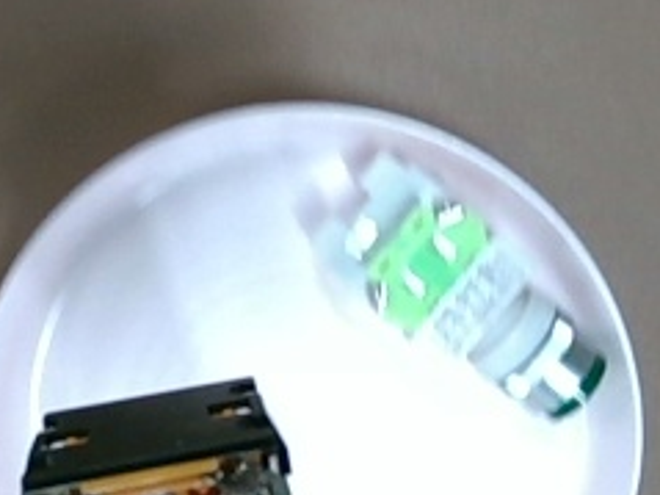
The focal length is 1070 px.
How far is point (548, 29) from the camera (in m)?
0.298
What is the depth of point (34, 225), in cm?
30.4
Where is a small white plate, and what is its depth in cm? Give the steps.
Position in the image: (175, 277)
Edges: (5, 282), (638, 461)
Size in pixels = √((638 − 5)² + (461 − 282)²) = 658 px
Actual size ≈ 17.9 cm
Distance = focal length × actual size / size in pixels = 1070 × 17.9 / 658 = 29.1 cm
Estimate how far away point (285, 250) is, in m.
0.302
